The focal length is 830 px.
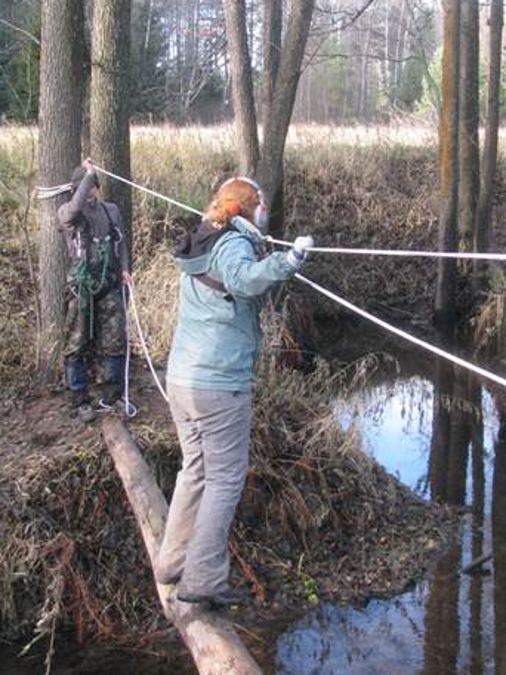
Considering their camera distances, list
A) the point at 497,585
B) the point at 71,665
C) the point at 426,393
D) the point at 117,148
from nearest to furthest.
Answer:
1. the point at 71,665
2. the point at 497,585
3. the point at 117,148
4. the point at 426,393

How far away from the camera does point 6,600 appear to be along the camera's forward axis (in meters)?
5.40

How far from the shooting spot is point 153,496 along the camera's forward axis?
5.24m

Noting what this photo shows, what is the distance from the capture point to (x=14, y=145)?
526 inches

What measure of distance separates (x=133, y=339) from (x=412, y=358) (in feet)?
19.6

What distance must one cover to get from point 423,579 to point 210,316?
344 centimetres

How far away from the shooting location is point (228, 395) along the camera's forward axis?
3925 mm

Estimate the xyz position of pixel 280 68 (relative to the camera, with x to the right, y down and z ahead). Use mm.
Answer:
(353, -3456, 10560)

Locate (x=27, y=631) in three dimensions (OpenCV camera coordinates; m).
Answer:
(-1.46, 1.90, 5.46)

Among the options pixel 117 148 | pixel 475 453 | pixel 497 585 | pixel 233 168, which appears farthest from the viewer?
pixel 233 168

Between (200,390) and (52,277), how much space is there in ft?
12.0

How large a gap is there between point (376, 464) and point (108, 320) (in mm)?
2786

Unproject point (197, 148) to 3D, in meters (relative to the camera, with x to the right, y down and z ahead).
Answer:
(-1.01, -3.45, 15.04)

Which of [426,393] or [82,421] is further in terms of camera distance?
[426,393]

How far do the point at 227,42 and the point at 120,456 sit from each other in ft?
27.6

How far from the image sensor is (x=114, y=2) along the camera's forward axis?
725 centimetres

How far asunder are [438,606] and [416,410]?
14.8 feet

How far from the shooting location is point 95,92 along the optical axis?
7376 millimetres

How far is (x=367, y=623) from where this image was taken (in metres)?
5.87

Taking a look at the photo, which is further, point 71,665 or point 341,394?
point 341,394

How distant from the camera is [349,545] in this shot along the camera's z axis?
655cm

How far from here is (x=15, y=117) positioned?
55.5 ft

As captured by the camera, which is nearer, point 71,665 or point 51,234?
point 71,665
